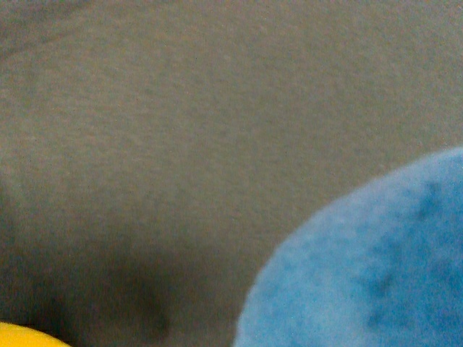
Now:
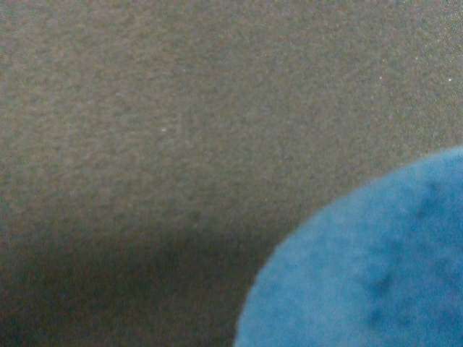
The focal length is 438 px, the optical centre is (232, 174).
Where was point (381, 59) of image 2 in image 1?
out of view
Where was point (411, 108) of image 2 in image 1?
out of view
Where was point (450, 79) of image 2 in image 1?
out of view
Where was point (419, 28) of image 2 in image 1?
out of view
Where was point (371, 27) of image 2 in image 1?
out of view
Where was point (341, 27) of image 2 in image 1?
out of view
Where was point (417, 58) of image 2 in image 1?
out of view
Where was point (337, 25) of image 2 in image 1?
out of view
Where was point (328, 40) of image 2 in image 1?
out of view
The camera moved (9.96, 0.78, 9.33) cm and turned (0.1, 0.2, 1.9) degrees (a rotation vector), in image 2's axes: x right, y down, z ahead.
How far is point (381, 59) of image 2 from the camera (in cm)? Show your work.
Same point in image 1: out of view, so can't triangulate
Depth by eye ≈ 13.4 cm
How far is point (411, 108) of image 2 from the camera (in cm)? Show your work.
Same point in image 1: out of view, so can't triangulate
Depth by eye ≈ 13.4 cm
